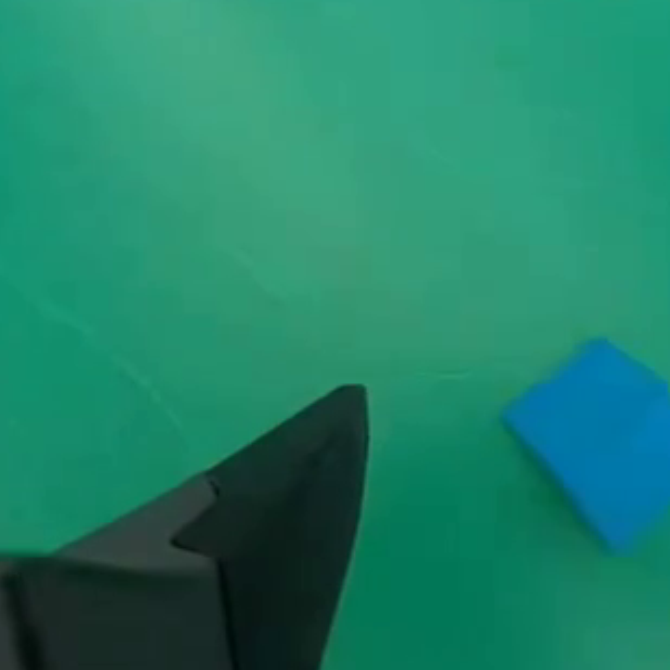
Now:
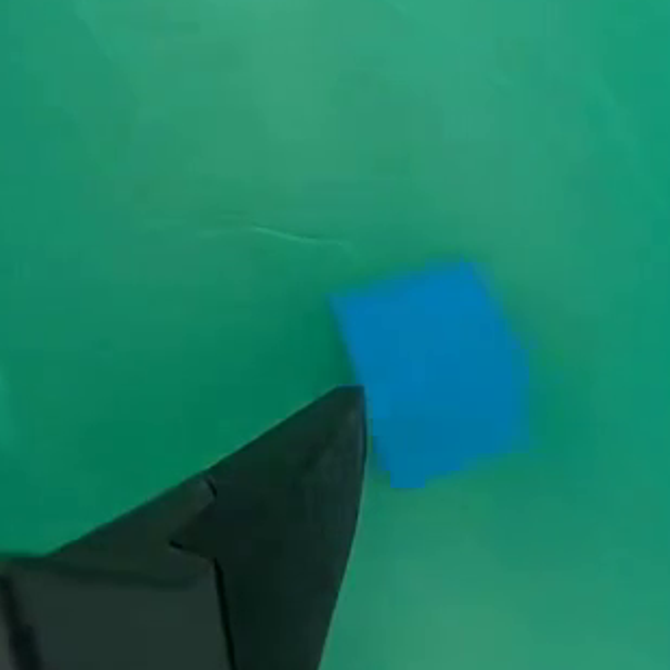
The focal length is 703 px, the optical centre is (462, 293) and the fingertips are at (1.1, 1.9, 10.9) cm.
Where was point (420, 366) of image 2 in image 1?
[595, 439]
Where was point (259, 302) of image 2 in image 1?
[448, 434]
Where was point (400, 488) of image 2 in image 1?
[608, 555]
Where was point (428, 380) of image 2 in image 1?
[606, 448]
